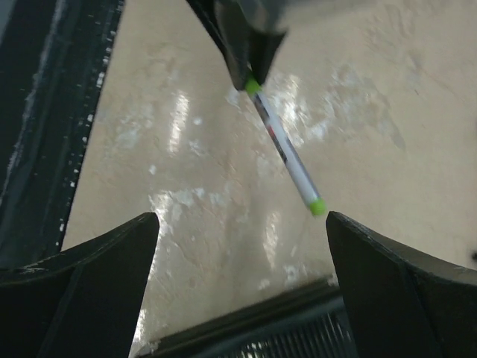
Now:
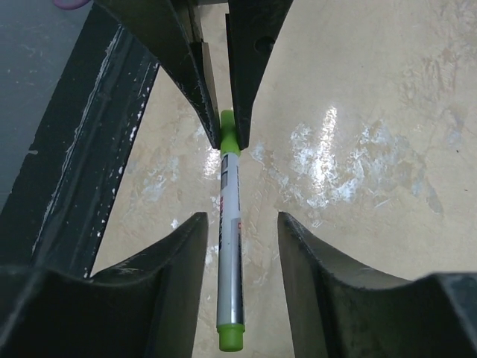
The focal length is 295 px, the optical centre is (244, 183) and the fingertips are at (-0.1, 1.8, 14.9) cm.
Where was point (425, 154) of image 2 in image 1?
[389, 95]
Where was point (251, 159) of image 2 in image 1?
[226, 104]
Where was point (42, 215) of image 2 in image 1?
[6, 167]
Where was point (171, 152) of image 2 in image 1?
[143, 98]
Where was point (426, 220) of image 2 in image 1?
[391, 155]
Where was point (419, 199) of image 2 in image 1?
[385, 136]
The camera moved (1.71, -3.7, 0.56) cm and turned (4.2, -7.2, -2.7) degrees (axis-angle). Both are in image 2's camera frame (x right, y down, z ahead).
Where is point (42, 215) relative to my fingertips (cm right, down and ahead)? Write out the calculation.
Match in image 1: (6, 167)
Lens distortion: small
Corrected for the turn = (6, 167) rotated by (-4.2, 7.2, 2.7) degrees = (63, 180)
Shift in y = 180 - 215 = -35 px
Pixels from centre = 180 - 183 = -3 px
Depth = (focal length * move down - pixels from centre * move ahead) / shift = (295 * (-3.7) - (-3) * 0.56) / (-35) = (-1091.5 - (-1.68)) / (-35) = -1089.82 / (-35) = 31.1 cm
Right of the camera: about -21.6 cm
Down from the camera: about 3.4 cm
From the fingertips = (right, down, depth) - fingertips = (-21.6, 3.4, 31.1) - (-0.1, 1.8, 14.9) = (-21.5, 1.6, 16.2) cm
Between the fingers? no
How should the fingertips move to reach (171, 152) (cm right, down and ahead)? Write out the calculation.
Match in image 1: (143, 98)
Lens distortion: small
Corrected for the turn = (143, 98) rotated by (-4.2, 7.2, 2.7) degrees = (188, 120)
Shift in y = 120 - 152 = -32 px
Pixels from centre = 120 - 183 = -63 px
Depth = (focal length * move down - pixels from centre * move ahead) / shift = (295 * (-3.7) - (-63) * 0.56) / (-32) = (-1091.5 - (-35.28)) / (-32) = -1056.22 / (-32) = 33.0 cm
Right of the camera = (x - centre x) * depth / focal length = (171 - 244) * 33.0 / 295 = -8.2 cm
Down from the camera = (y - centre y) * depth / focal length = (152 - 183) * 33.0 / 295 = -3.5 cm
From the fingertips = (right, down, depth) - fingertips = (-8.2, -3.5, 33.0) - (-0.1, 1.8, 14.9) = (-8.1, -5.3, 18.1) cm
Between the fingers? no
